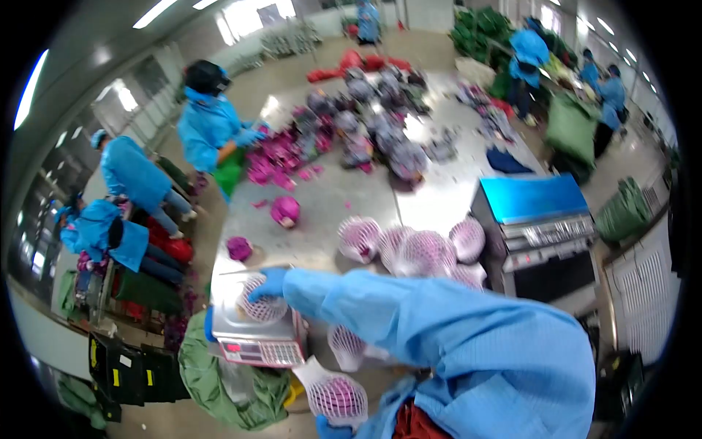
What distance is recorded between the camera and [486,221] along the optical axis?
0.574 metres

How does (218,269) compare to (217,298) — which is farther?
(218,269)

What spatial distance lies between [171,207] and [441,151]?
250.6cm

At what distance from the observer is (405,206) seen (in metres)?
0.842

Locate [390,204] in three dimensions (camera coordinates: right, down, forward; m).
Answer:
(0.169, -0.060, 0.800)

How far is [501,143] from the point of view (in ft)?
2.726

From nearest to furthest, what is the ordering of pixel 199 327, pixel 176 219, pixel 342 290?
pixel 342 290
pixel 199 327
pixel 176 219

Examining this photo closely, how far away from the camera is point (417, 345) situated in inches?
11.96

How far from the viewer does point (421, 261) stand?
49.9 centimetres

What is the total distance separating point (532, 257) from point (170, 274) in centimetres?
263.8

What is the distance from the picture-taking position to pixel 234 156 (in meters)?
1.082

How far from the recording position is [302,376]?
36.1 cm

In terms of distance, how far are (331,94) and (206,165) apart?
0.773m

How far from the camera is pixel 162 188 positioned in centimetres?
187.2

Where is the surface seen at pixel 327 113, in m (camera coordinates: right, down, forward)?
(-0.088, -0.584, 1.121)

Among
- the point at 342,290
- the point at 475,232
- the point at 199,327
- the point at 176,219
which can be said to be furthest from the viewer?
the point at 176,219

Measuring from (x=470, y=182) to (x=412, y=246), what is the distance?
1.618 feet

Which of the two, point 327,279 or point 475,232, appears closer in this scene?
point 327,279

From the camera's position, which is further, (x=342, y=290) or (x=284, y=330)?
(x=284, y=330)

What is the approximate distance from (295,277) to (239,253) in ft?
1.377

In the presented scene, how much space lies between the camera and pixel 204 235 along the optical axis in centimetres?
183.5

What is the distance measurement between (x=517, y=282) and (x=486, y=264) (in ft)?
0.462

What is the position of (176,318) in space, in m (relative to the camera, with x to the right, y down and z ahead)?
(-1.515, 0.882, 1.473)
